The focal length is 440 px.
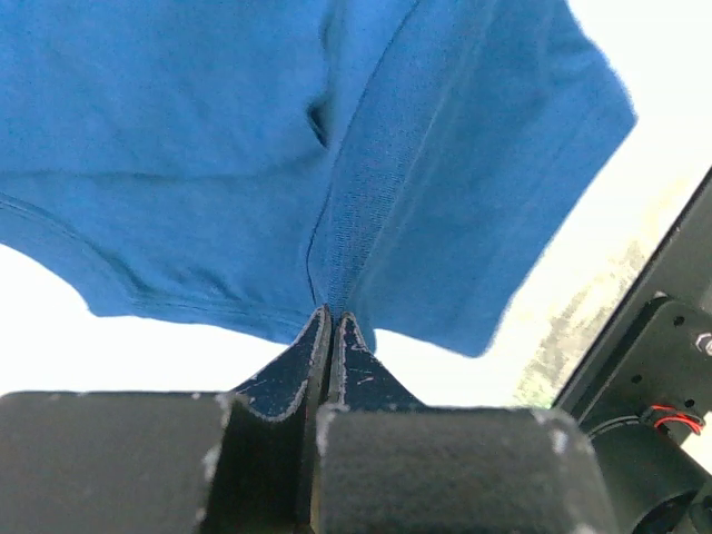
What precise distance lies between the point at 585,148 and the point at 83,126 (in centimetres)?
24.0

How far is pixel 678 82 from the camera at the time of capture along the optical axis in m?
0.214

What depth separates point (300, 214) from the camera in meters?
0.218

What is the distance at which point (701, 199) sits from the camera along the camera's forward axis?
0.230m

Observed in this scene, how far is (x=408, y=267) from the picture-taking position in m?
0.221

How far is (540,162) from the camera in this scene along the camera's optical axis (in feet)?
0.690

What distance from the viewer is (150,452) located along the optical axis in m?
0.031

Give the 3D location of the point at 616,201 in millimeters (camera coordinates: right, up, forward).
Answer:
(140, 36, 230)

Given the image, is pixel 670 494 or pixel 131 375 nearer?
pixel 670 494

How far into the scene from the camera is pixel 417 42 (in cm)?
16.5

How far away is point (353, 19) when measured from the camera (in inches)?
7.10

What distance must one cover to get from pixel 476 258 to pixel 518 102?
0.251 feet

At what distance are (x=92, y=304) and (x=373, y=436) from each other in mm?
244

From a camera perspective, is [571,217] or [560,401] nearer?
[571,217]

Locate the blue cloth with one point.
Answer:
[334,221]

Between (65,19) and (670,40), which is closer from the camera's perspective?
(65,19)

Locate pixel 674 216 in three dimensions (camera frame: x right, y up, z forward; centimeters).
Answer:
(17.4, 2.9, 23.4)

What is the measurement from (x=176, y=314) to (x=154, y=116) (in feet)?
0.329
